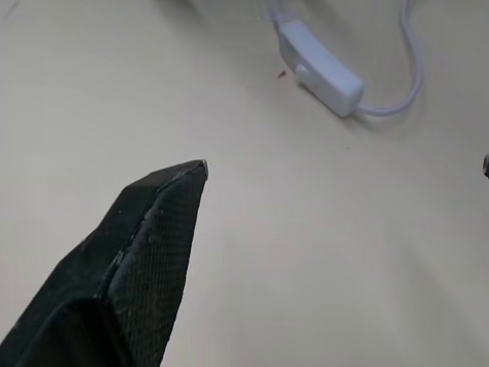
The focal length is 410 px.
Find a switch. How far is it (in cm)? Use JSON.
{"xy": [318, 73], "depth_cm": 22.7}
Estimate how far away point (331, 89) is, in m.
0.225
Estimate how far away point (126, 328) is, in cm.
6.0
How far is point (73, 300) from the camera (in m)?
0.055
